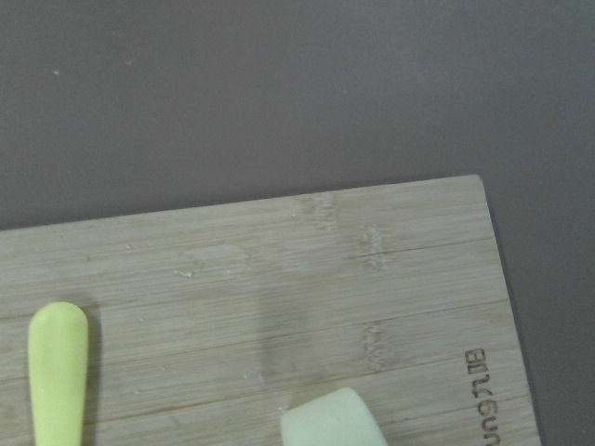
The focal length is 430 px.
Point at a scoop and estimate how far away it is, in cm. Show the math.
Pixel: (59, 329)
Edge pixels: (29, 373), (85, 373)
Size in pixels = 85 − 29 = 56 px
True size ≈ 2.1 cm
Depth = focal length × true size / size in pixels = 430 × 2.1 / 56 = 16.1 cm
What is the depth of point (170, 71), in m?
0.224
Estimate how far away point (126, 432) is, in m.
0.175
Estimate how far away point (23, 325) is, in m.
0.177
